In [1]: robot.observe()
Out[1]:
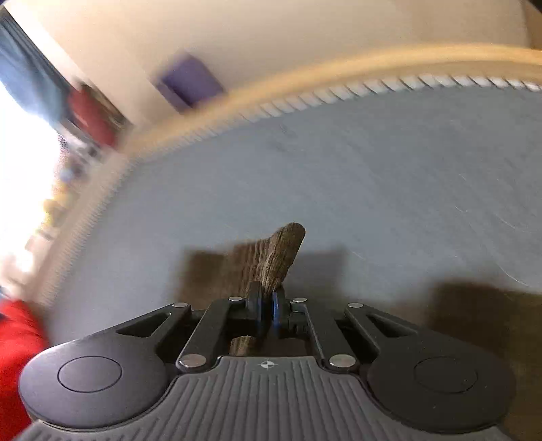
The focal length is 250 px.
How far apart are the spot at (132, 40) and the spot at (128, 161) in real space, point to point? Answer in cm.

69.7 centimetres

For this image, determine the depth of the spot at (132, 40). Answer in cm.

92.1 centimetres

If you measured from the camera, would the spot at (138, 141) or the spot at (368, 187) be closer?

the spot at (368, 187)

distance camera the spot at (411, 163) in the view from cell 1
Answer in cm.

26.4 centimetres

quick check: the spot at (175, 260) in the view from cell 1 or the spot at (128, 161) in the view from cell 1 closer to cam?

the spot at (175, 260) in the view from cell 1

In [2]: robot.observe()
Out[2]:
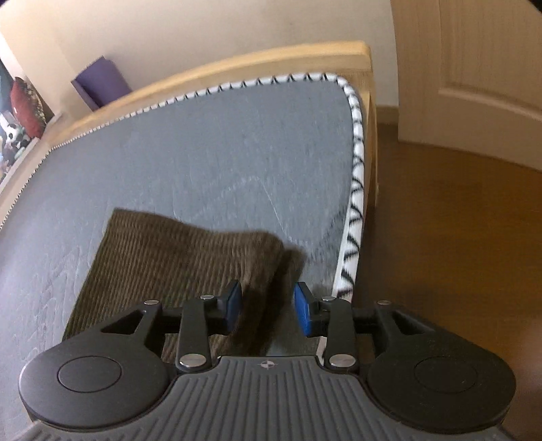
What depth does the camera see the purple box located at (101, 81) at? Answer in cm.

93.3 centimetres

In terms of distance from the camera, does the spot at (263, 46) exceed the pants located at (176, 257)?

yes

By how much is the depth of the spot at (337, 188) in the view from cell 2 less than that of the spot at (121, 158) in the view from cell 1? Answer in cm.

84.0 centimetres

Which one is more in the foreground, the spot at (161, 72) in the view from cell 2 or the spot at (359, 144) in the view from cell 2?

the spot at (359, 144) in the view from cell 2

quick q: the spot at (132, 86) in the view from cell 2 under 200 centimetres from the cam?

yes

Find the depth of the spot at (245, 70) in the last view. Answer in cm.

50.2 centimetres

